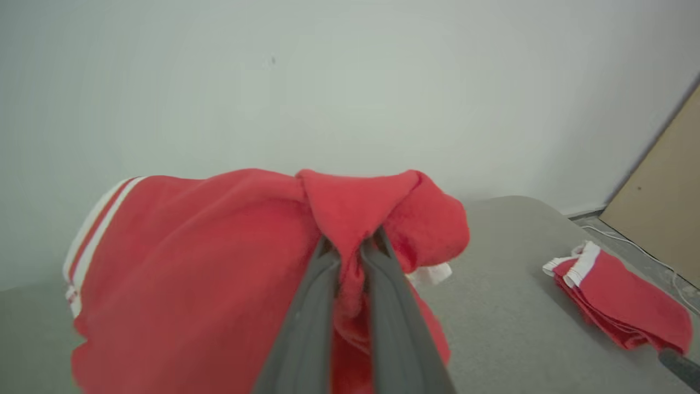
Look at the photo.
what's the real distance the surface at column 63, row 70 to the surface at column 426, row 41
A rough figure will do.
Around 54 cm.
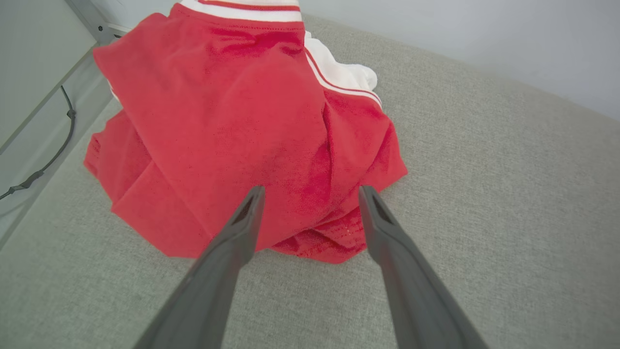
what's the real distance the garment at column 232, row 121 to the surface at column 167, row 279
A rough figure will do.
Around 11 cm.
